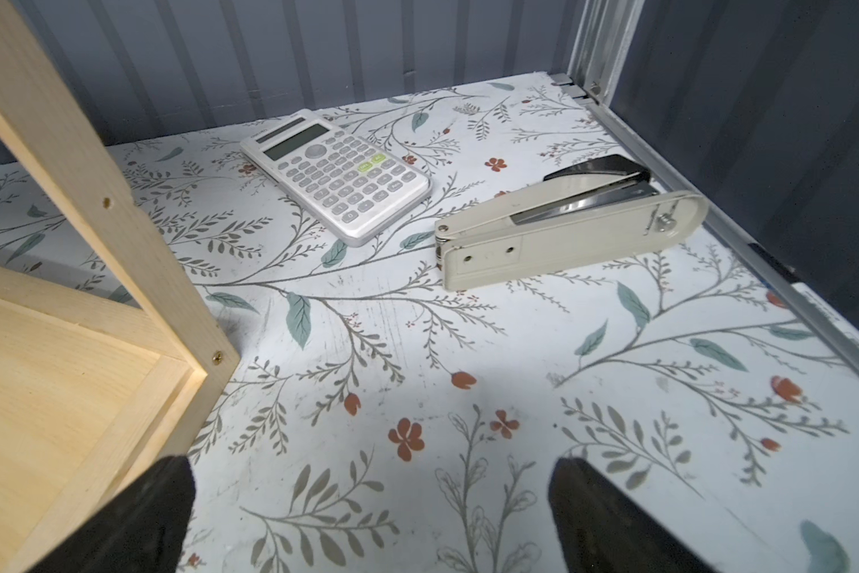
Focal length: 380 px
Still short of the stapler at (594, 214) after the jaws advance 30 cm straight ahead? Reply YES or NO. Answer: NO
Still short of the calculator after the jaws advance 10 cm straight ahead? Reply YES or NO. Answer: YES
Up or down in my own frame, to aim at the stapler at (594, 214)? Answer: up
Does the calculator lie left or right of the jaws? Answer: left
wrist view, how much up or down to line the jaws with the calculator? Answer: up 0.3 cm
